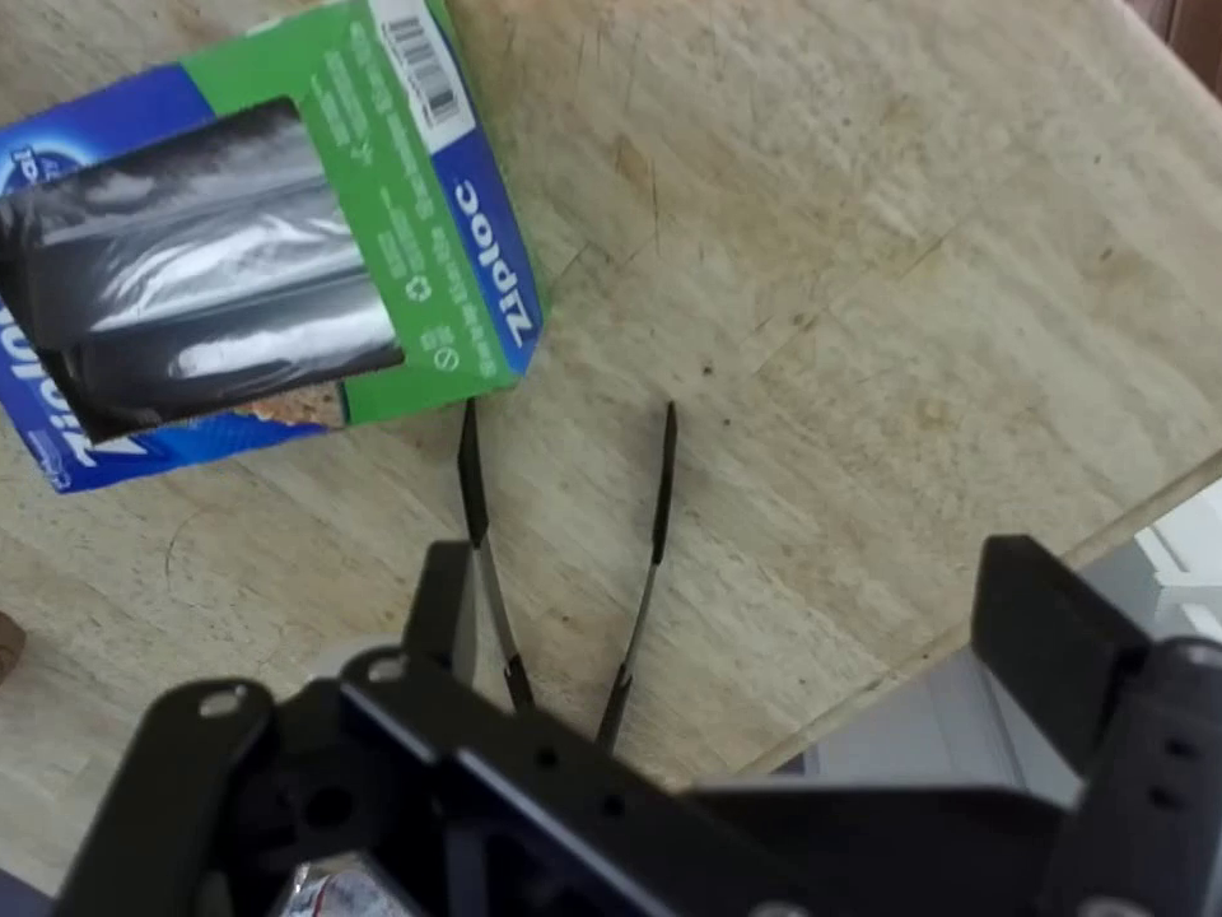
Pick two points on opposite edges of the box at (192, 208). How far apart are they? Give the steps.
Real size ≈ 12.6 cm
Endpoints: (147, 71), (272, 445)
Size in pixels = √((272 − 147)² + (445 − 71)²) = 394 px
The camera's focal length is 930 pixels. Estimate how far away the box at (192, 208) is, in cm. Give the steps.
Distance from the camera = focal length × real size / size in pixels = 930 × 12.6 / 394 = 29.7 cm
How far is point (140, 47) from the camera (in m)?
0.354
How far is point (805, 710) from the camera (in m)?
0.461
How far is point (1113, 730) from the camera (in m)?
0.095
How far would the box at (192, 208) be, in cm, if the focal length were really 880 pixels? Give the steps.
Distance from the camera = focal length × real size / size in pixels = 880 × 12.6 / 394 = 28.1 cm
